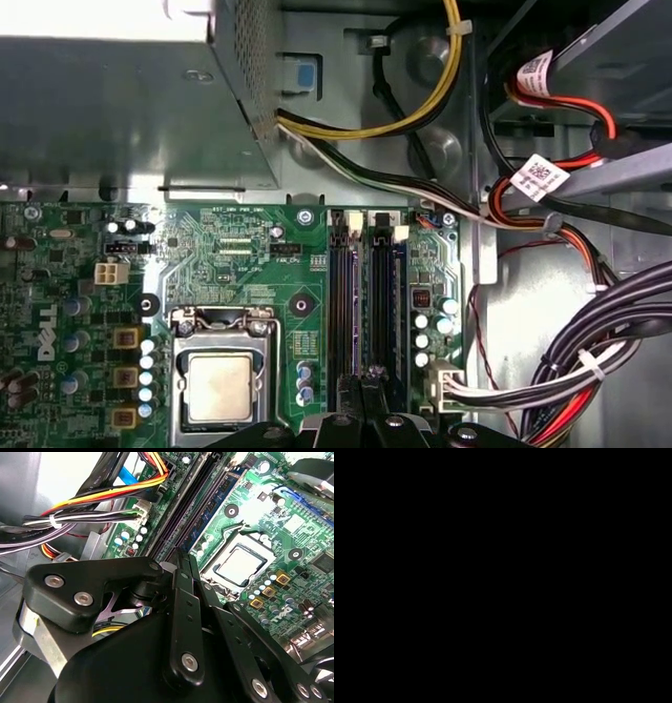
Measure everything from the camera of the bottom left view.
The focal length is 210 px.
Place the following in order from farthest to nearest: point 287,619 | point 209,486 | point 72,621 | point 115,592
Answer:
1. point 287,619
2. point 209,486
3. point 115,592
4. point 72,621

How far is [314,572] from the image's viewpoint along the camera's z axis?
0.20 meters

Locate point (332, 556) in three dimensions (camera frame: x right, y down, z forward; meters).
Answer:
(0.154, -0.018, 0.189)

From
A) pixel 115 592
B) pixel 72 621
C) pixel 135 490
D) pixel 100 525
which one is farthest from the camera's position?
pixel 100 525

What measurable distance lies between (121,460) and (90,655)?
0.11m

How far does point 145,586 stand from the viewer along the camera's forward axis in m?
0.11

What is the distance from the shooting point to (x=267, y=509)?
17.2cm

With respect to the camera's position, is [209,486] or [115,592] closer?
[115,592]

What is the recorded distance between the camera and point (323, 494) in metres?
0.11

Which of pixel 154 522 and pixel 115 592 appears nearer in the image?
pixel 115 592

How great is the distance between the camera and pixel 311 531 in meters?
0.18

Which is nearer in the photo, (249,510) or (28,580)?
(28,580)

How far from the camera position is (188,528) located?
185mm

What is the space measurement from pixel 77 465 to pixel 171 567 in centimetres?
13.2

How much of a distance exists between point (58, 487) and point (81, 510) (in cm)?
8.7

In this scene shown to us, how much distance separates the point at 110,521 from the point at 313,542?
176 millimetres

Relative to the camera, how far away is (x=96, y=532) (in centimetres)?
21.0

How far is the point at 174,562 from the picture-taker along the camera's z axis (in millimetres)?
158

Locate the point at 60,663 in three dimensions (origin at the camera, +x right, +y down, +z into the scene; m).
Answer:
(-0.034, 0.028, 0.067)

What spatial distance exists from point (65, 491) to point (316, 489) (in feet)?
0.67

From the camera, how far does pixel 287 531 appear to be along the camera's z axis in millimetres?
181

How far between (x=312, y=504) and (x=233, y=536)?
0.06 meters

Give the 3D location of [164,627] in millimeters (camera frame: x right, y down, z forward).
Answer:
(-1, 21, 84)
